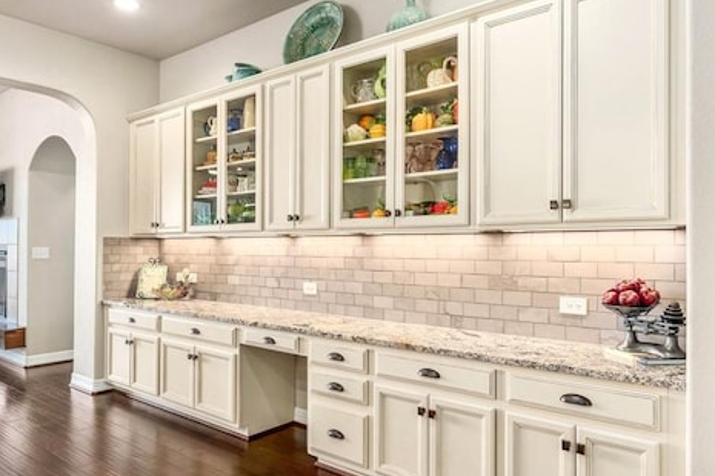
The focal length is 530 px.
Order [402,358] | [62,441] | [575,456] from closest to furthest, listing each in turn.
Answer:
[575,456] → [402,358] → [62,441]

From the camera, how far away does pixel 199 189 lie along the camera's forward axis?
4352mm

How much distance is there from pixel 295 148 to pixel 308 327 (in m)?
1.23

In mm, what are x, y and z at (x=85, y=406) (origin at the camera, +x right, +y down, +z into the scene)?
(-2249, 1390, 4243)

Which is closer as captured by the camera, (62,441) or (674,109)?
(674,109)

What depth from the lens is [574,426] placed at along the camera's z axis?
7.19 ft

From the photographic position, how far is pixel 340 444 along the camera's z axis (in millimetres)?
2909

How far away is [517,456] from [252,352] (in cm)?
188

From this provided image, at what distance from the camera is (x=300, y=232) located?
3.56 meters

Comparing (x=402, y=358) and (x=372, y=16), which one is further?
(x=372, y=16)

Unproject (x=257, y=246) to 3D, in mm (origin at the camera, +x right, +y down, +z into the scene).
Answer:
(-813, 69, 4246)

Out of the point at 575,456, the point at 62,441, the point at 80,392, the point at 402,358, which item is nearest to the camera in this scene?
the point at 575,456

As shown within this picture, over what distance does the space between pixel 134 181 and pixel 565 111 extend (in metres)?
3.82

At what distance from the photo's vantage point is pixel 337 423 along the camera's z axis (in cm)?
293

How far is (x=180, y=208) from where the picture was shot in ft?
14.4

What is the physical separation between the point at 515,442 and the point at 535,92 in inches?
64.1

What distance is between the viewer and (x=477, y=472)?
2.43m

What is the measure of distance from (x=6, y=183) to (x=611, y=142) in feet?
21.5

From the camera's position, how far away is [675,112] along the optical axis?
2.25 meters

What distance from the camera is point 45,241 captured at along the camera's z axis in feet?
19.3

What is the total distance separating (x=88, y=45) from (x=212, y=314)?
279cm

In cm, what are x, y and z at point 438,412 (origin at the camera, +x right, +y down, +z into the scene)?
(38, 83, 254)
